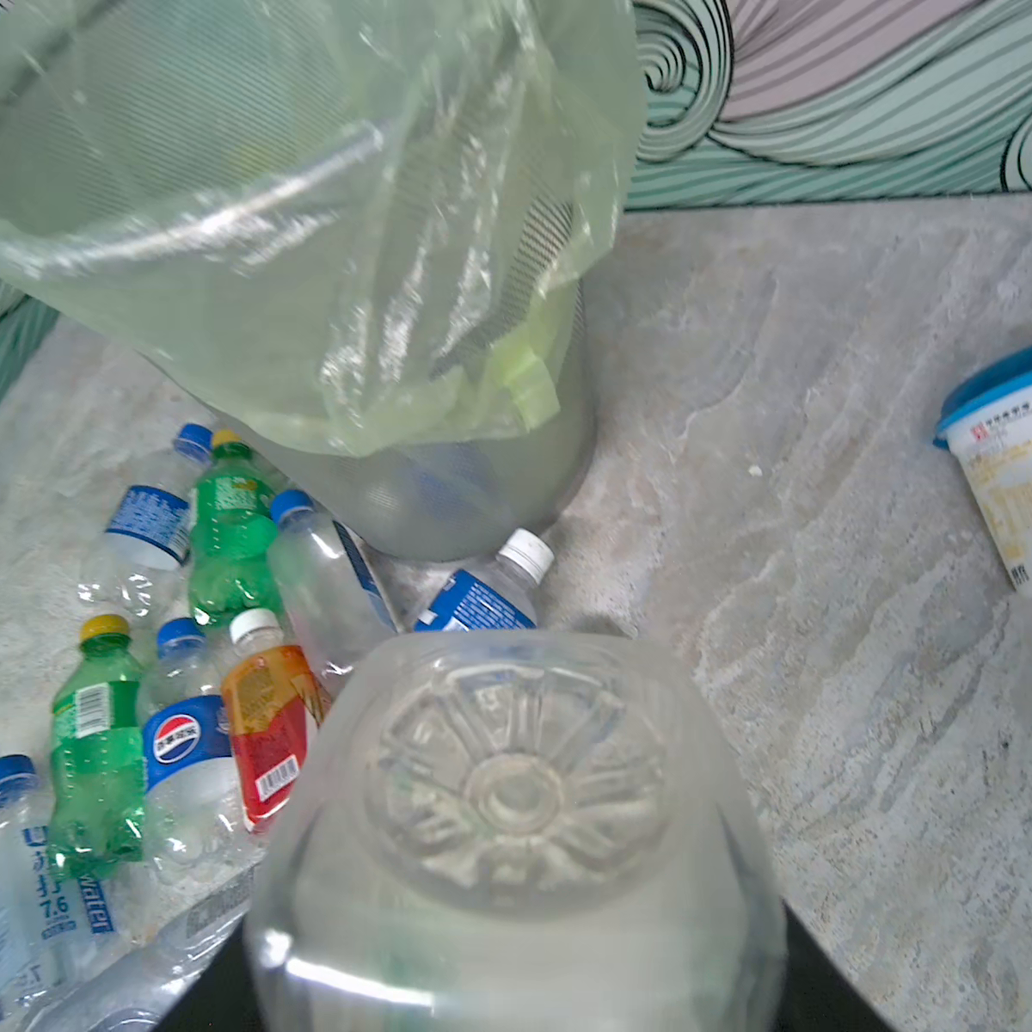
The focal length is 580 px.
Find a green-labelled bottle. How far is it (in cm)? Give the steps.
Position in the image: (96, 761)
Edge pixels: (52, 745), (141, 747)
Size in the image = sqrt((141 - 52)^2 + (747 - 745)^2) = 89 px
Physical size: about 5.3 cm
Depth = focal length * physical size / size in the image = 580 * 5.3 / 89 = 34.5 cm
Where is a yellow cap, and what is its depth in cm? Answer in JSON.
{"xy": [107, 625], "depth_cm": 42.3}
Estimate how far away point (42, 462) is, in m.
0.591
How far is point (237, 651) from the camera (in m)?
0.387
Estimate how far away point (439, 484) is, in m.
0.334
